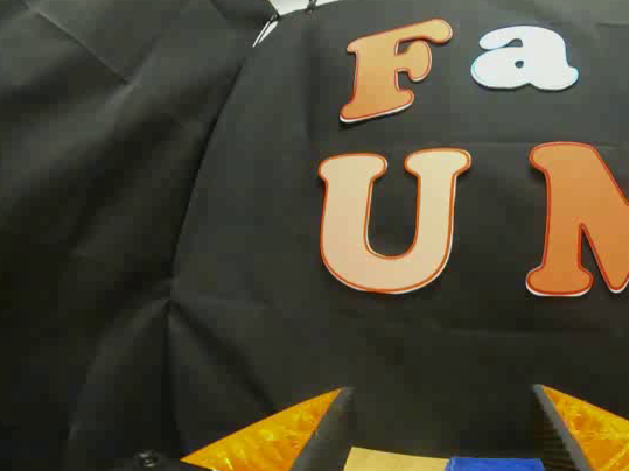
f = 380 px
Which is the closer of the two, the point at (573,430) or the point at (212,135)?
Answer:
point at (573,430)
Am I right that the point at (250,463) is closer to the camera than the point at (141,313), or not? Answer yes or no.
Answer:
Yes
ok so the point at (395,72) and the point at (195,219), which one is further away from the camera in this shot
Answer:
point at (195,219)
Determine whether the point at (187,289) is positioned at a distance of less than 40cm from the camera. Answer yes or no.
Answer:
No
